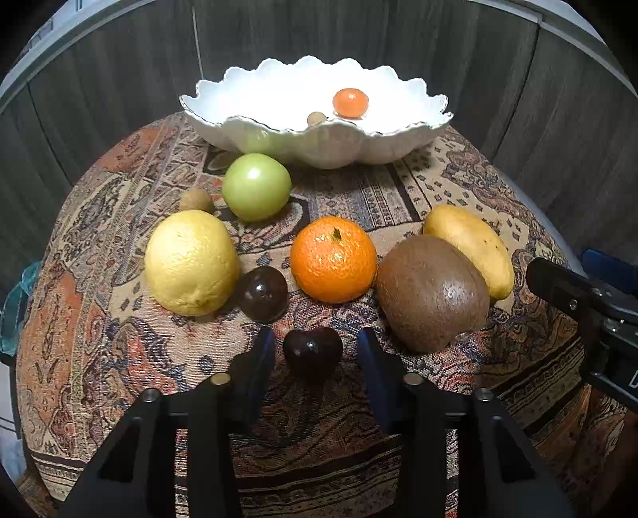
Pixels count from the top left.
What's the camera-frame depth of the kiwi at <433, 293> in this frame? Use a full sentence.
The camera sees the kiwi at <433, 293> at a depth of 9.5 cm.
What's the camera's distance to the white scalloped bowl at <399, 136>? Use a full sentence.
From the lens, the white scalloped bowl at <399, 136> is about 14.4 cm away.
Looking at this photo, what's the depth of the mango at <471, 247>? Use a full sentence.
In this image, the depth of the mango at <471, 247> is roughly 12.6 cm.
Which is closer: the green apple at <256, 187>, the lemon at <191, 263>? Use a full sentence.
Of the green apple at <256, 187> and the lemon at <191, 263>, nearest the camera position is the lemon.
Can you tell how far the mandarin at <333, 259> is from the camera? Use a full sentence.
From the lens, the mandarin at <333, 259> is about 11.6 cm away.
